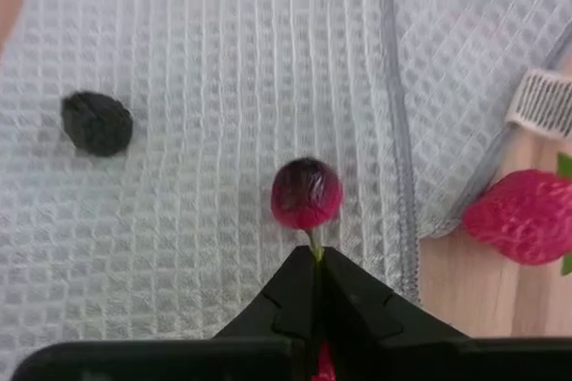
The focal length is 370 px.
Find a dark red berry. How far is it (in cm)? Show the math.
Pixel: (306, 191)
Edges: (306, 158), (306, 231)
Apparent size = 231 − 158 = 73 px
Real size ≈ 2.3 cm
Depth = focal length × real size ÷ apparent size = 370 × 2.3 ÷ 73 = 11.7 cm
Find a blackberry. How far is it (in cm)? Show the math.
Pixel: (96, 124)
Edges: (96, 93), (96, 155)
Apparent size = 155 − 93 = 62 px
Real size ≈ 2.2 cm
Depth = focal length × real size ÷ apparent size = 370 × 2.2 ÷ 62 = 13.1 cm
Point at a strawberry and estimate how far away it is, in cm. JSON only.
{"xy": [532, 216], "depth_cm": 10.9}
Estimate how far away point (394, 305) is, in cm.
7.0
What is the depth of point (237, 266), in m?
0.123
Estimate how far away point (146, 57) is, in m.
0.144
